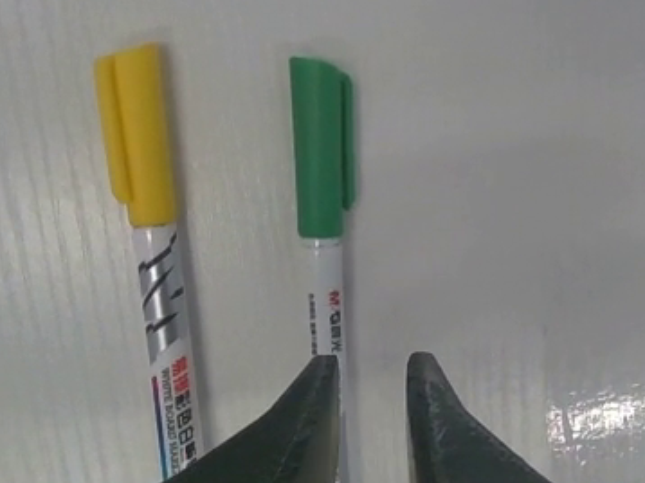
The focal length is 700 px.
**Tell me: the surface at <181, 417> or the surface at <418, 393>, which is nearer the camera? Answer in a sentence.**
Out of the surface at <181, 417> and the surface at <418, 393>, closest to the camera is the surface at <418, 393>.

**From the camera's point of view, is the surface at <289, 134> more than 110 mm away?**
yes

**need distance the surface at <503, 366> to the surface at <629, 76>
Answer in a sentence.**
As the crow flies, the surface at <503, 366> to the surface at <629, 76> is 82 mm.

